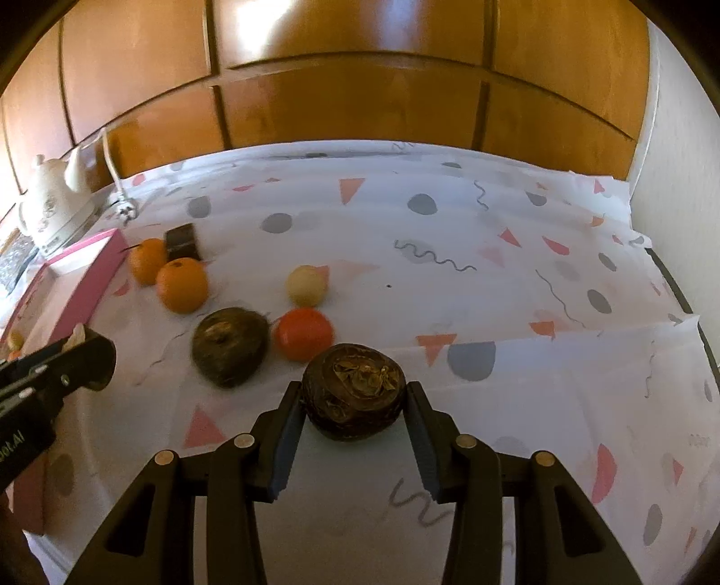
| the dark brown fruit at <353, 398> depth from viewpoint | 4.1 in |
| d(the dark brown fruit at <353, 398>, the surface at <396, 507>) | 2.2 in |
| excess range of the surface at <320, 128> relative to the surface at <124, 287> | 5.8 in |
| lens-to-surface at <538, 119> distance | 11.0 in |
